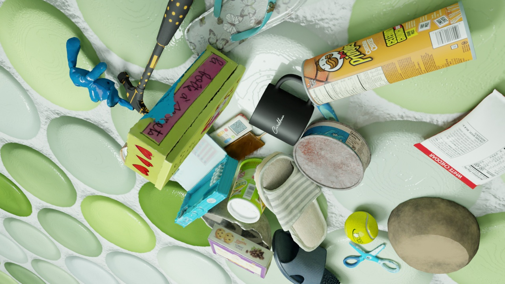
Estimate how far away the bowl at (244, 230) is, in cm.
83.6
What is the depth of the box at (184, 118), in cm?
58.8
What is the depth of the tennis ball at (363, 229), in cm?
73.9
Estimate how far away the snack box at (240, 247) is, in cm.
83.5
